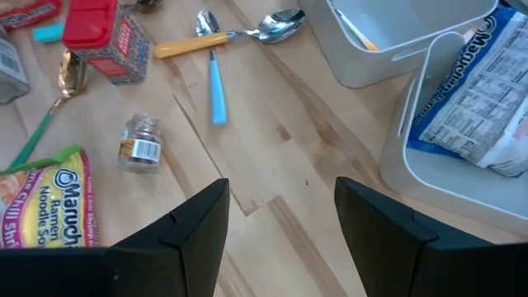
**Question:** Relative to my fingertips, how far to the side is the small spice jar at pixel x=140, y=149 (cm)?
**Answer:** 13.2 cm to the left

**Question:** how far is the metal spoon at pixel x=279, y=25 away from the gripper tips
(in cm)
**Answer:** 26.3 cm

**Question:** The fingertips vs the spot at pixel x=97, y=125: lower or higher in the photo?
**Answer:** lower

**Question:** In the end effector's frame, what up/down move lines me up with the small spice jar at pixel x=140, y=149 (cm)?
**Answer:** 4.0 cm down

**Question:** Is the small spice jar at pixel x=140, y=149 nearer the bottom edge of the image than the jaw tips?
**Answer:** no

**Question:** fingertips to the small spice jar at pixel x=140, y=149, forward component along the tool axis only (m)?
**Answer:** 0.152 m

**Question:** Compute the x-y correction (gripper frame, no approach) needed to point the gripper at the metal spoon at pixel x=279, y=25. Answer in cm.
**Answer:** 0.8 cm to the right, 7.9 cm up

